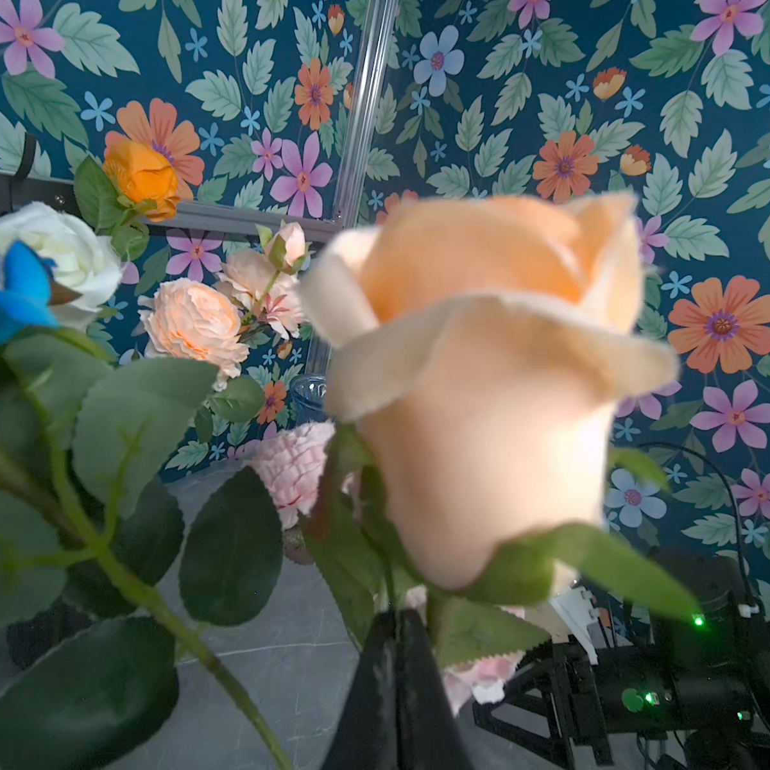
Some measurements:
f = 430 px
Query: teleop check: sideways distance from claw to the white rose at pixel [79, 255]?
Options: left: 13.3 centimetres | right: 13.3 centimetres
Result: left: 13.3 centimetres
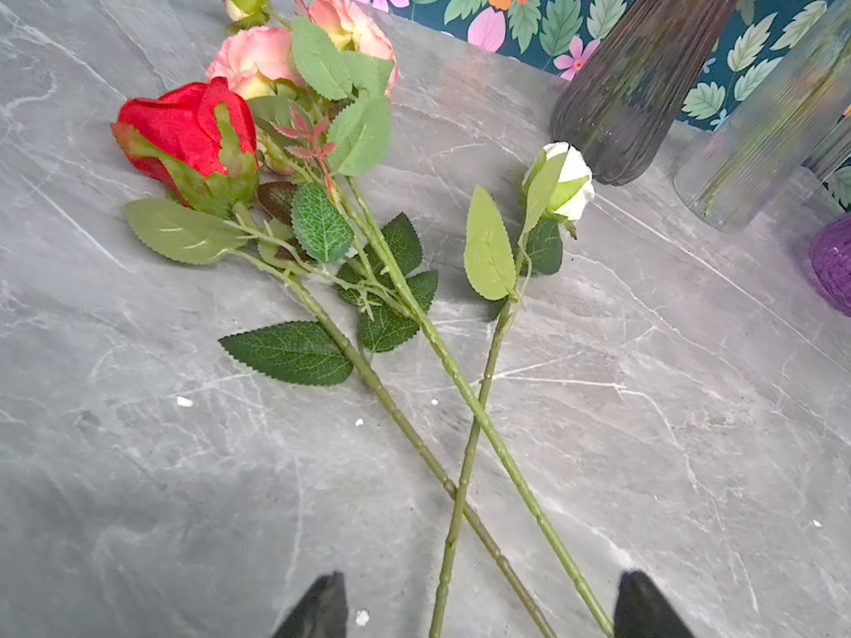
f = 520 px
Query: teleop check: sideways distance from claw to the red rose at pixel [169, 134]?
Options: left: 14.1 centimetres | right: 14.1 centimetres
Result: left: 14.1 centimetres
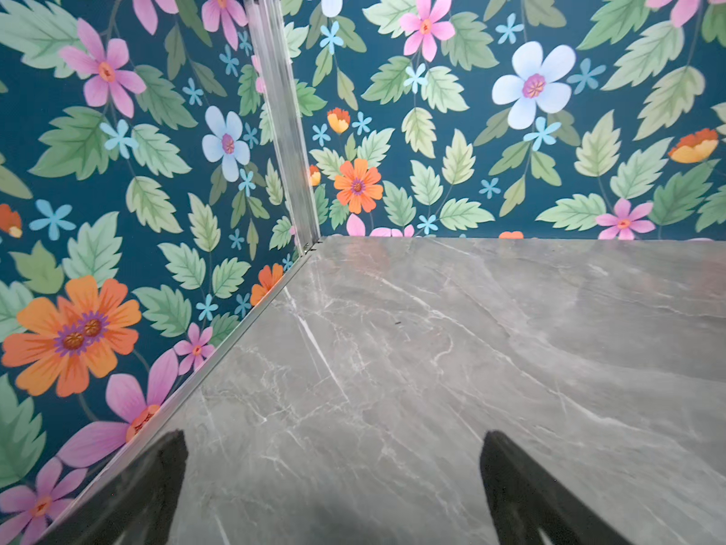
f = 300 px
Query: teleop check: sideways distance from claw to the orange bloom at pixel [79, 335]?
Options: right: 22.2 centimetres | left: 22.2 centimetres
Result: left: 22.2 centimetres
